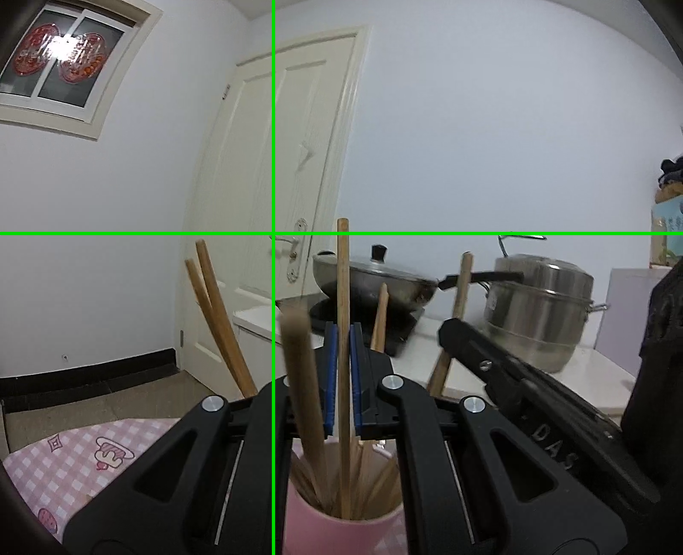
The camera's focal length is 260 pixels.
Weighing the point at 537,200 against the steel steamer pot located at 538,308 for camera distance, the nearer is the steel steamer pot located at 538,308.
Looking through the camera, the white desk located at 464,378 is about 385 mm away.
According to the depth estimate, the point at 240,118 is 1199 mm from the camera.
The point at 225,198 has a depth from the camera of 1207 mm.
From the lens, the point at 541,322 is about 412 mm away.
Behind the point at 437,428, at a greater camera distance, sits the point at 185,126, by 1121 mm.
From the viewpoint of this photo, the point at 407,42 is 844 mm away.
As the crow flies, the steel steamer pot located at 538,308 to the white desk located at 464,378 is 216 mm.
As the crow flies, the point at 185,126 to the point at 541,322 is 1775 mm.
